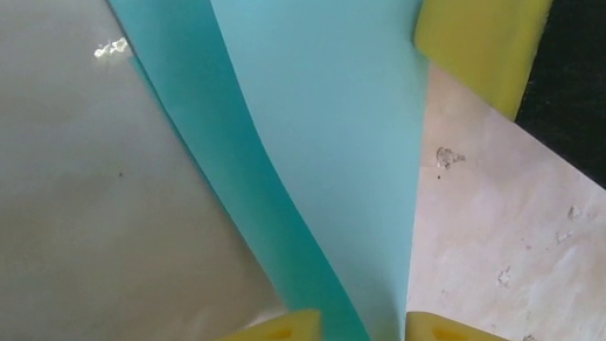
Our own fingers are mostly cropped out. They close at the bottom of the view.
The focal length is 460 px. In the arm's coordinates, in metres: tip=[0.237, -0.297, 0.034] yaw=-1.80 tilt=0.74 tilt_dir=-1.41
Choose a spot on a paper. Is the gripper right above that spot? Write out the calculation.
Paper: pixel (284, 72)
Going straight down, the gripper lands at: (311, 297)
Gap right in the image ≈ -0.005 m
Gap up in the image ≈ 0.052 m
Image right, in the arm's axes = (cos(yaw), sin(yaw)) = (cos(-1.80), sin(-1.80)) = (-0.227, -0.974)
Image up, in the arm's axes = (-sin(yaw), cos(yaw)) = (0.974, -0.227)
Move = gap right * image right + gap up * image up = -0.005 * (-0.227, -0.974) + 0.052 * (0.974, -0.227) = (0.052, -0.007) m
New position = tip + move = (0.237, -0.297) + (0.052, -0.007) = (0.289, -0.304) m
Distance to move = sqrt(0.052^2 + (-0.007)^2) = 0.052 m
Lined up (within 0.02 m)? 0.052 >= 0.02, so no
